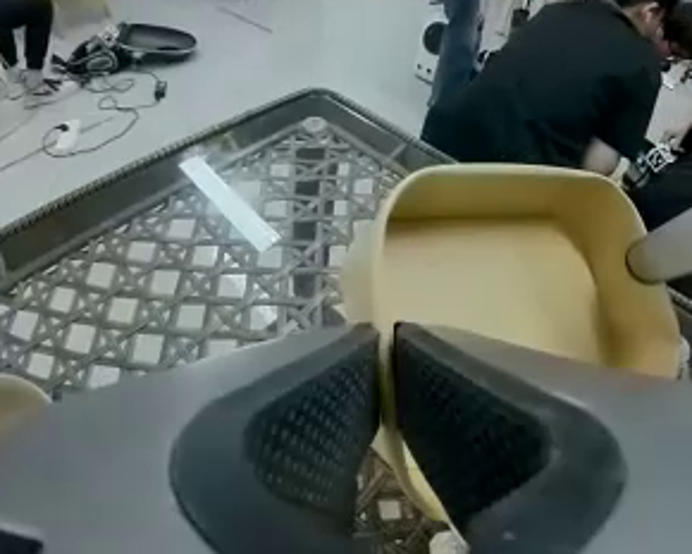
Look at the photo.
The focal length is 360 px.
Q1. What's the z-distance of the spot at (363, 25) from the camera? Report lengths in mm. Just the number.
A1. 2137

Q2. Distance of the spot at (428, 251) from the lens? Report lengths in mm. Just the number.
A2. 146

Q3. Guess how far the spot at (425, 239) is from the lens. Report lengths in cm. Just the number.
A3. 14.6

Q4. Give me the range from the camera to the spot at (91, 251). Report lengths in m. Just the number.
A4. 0.313

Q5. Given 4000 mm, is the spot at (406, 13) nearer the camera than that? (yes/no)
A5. Yes

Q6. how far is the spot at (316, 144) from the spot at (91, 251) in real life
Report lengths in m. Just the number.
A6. 0.267

